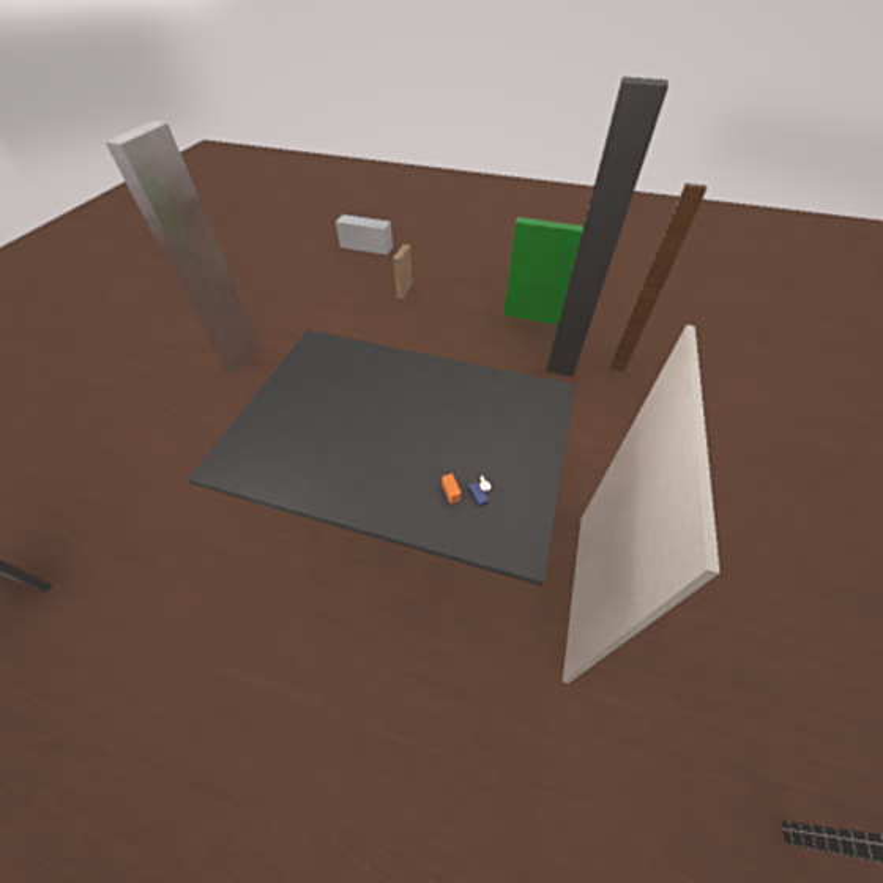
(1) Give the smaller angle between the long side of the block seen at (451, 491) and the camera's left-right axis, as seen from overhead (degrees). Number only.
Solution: 70
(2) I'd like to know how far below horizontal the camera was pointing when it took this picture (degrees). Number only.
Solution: 52
